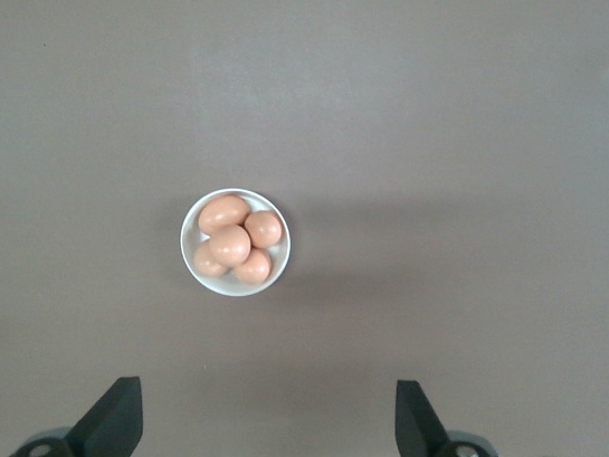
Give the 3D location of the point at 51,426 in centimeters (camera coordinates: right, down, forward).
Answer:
(-33.2, 26.0, 55.9)

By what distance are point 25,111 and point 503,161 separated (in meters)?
0.551

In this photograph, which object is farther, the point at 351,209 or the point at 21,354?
the point at 21,354

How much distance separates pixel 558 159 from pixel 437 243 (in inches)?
6.51

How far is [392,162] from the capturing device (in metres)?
0.496

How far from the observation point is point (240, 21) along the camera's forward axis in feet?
1.549

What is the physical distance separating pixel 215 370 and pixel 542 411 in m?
0.419

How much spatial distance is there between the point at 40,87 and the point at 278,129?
27.4 cm

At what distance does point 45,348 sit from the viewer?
21.30 inches

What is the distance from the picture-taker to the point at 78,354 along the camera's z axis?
0.542m

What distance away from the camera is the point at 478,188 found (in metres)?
0.500

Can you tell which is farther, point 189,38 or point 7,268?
point 7,268

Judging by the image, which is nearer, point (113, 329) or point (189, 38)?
point (189, 38)

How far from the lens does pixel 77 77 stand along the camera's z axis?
0.484 m

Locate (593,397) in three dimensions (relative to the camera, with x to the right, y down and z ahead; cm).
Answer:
(36.5, 21.3, 53.9)

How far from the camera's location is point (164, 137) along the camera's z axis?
19.47 inches

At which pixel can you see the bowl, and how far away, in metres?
(236, 291), 0.485 metres

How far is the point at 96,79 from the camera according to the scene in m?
0.484
